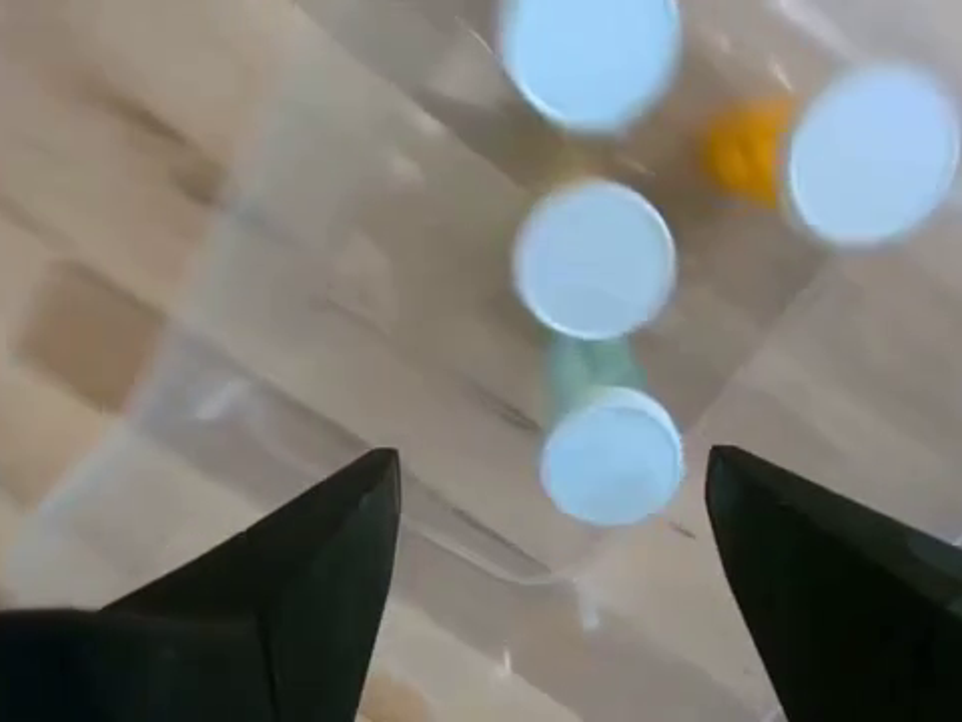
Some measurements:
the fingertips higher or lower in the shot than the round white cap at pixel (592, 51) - Lower
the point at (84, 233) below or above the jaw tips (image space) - Above
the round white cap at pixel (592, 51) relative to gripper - Right: 0.003 m / up: 0.065 m / forward: 0.010 m
